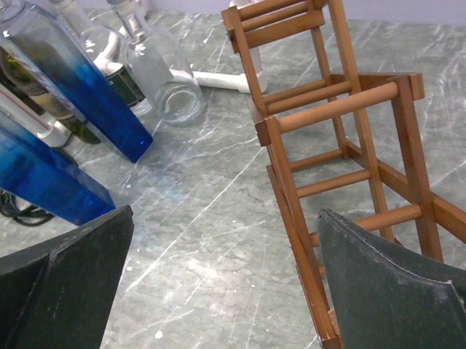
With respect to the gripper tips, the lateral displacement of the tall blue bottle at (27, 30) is 22.4 cm to the left.
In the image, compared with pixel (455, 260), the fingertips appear higher.
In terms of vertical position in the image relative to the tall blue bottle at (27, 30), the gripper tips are further down.
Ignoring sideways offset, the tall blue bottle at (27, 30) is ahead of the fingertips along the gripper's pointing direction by 25.7 cm.
